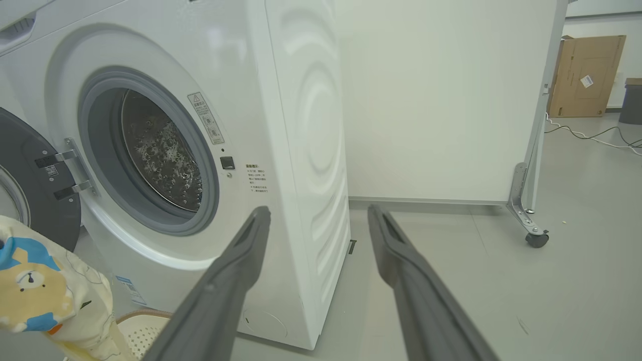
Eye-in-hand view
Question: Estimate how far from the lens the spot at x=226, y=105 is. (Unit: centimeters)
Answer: 34.2

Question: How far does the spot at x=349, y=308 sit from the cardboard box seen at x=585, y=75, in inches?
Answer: 107.7

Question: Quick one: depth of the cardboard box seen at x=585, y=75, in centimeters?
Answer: 193.7

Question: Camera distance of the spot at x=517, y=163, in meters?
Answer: 0.889

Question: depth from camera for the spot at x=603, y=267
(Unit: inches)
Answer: 27.4

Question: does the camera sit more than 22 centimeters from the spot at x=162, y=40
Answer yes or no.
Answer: yes

